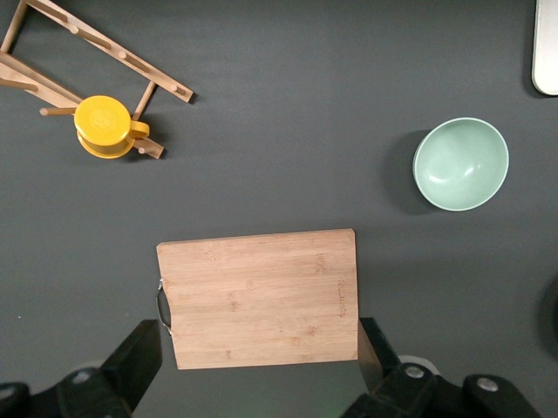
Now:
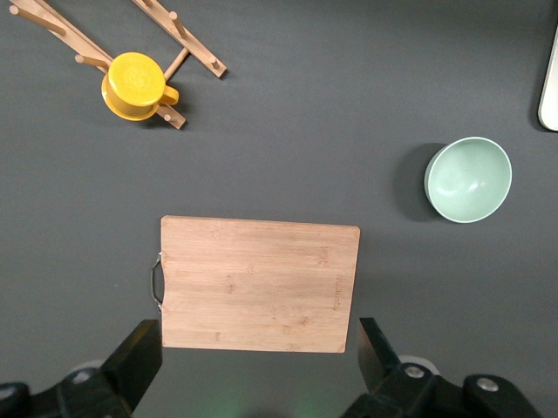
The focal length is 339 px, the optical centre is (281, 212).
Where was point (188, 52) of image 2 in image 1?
[155, 84]
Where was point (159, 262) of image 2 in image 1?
[161, 288]
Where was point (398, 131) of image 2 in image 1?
[379, 124]
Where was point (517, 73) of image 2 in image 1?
[500, 41]
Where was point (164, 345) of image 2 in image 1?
[179, 366]
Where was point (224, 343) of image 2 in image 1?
[236, 360]
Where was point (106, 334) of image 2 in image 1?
hidden
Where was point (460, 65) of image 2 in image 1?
[434, 45]
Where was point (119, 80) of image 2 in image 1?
[84, 125]
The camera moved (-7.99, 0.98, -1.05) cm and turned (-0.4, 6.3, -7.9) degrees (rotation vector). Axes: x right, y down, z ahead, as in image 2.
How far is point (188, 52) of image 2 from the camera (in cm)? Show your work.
Match in image 1: (155, 84)
Lens distortion: small
Corrected for the turn = (155, 84) rotated by (0.4, -6.3, 7.9) degrees = (131, 56)
Disparity in x = 131 - 188 = -57 px
Pixels from centre = 131 - 281 = -150 px
Depth = (focal length * move right - pixels from centre * move ahead) / disparity = (339 * (-7.99) - (-150) * (-1.05)) / (-57) = (-2708.61 - 157.5) / (-57) = -2866.11 / (-57) = 50.3 cm
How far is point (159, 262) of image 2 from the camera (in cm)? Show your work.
Match in image 1: (161, 288)
Lens distortion: small
Corrected for the turn = (161, 288) rotated by (0.4, -6.3, 7.9) degrees = (108, 268)
Disparity in x = 108 - 159 = -51 px
Pixels from centre = 108 - 281 = -173 px
Depth = (focal length * move right - pixels from centre * move ahead) / disparity = (339 * (-7.99) - (-173) * (-1.05)) / (-51) = (-2708.61 - 181.65) / (-51) = -2890.26 / (-51) = 56.7 cm
